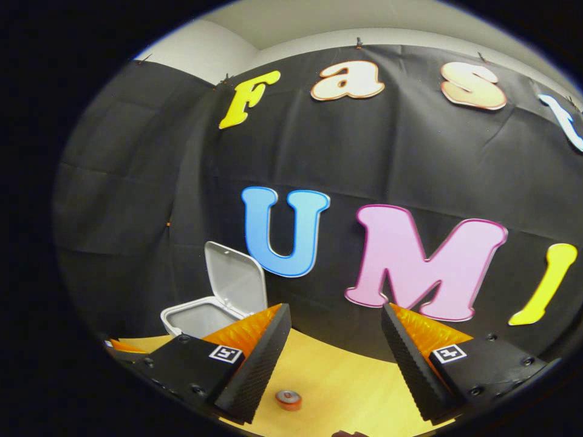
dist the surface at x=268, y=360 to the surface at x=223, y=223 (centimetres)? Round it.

89

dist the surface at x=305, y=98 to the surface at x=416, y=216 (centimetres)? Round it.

61

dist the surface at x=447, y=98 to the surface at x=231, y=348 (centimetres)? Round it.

72

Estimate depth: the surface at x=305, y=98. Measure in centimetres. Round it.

60

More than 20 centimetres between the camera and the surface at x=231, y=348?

No

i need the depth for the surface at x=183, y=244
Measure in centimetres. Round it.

86

